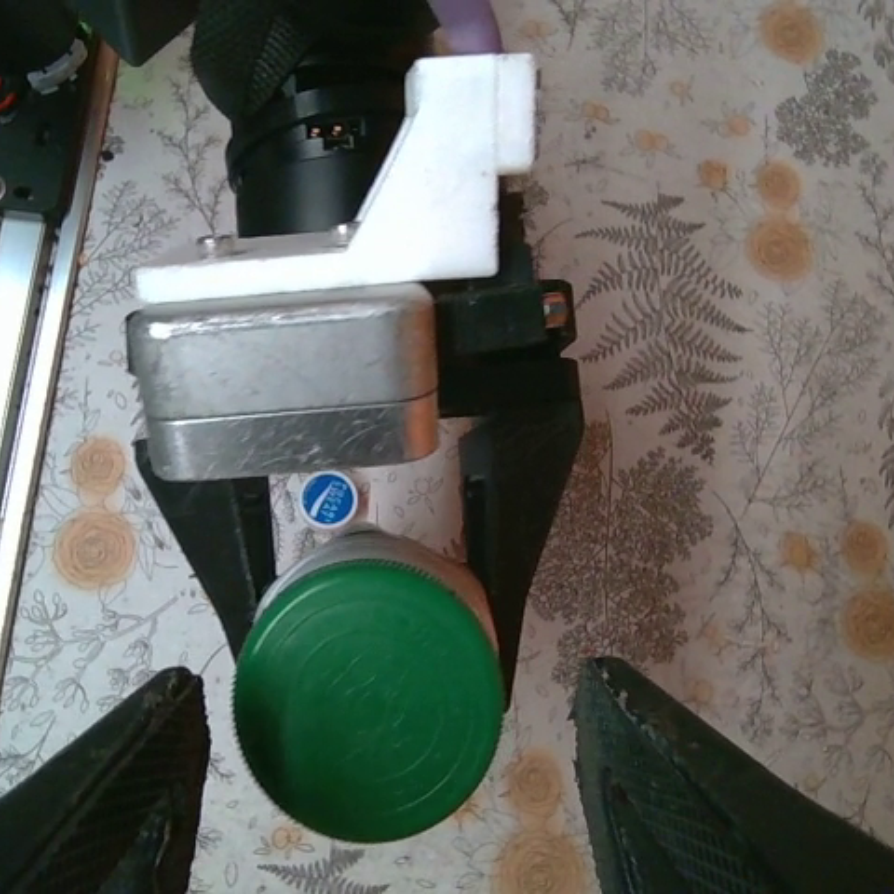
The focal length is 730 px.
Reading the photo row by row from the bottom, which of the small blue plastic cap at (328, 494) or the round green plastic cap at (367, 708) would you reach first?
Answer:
the round green plastic cap
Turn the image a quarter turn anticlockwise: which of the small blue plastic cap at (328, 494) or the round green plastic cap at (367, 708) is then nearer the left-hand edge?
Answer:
the small blue plastic cap
